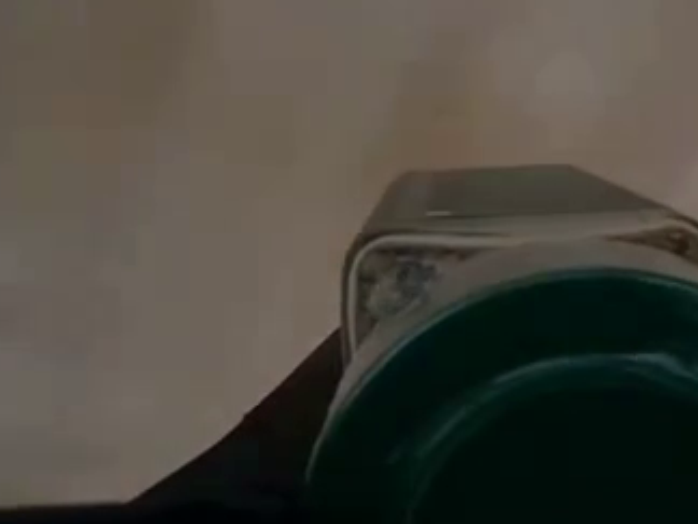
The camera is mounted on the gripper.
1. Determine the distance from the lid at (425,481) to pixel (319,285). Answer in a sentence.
The actual distance between the lid at (425,481) and pixel (319,285) is close to 18.4 centimetres.
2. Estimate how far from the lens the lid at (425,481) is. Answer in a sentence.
The estimated depth of the lid at (425,481) from the camera is 5.9 centimetres.
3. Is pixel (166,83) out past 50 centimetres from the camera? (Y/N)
N
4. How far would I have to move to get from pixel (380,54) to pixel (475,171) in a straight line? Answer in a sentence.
Going straight from pixel (380,54) to pixel (475,171) covers 4.8 centimetres.
